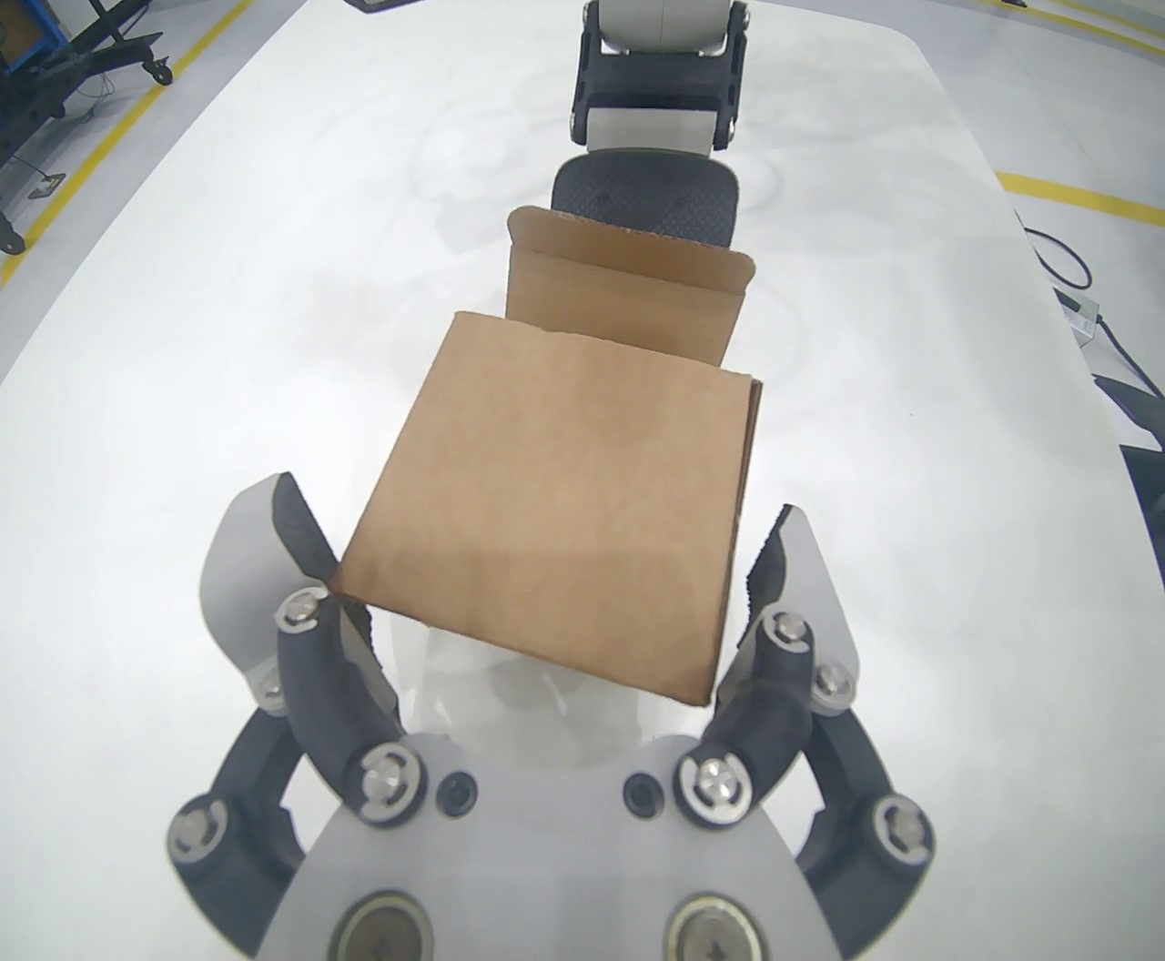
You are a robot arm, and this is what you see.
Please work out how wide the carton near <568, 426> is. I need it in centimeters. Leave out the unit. 8.3
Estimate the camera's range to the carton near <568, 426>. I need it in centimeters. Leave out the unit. 10.8
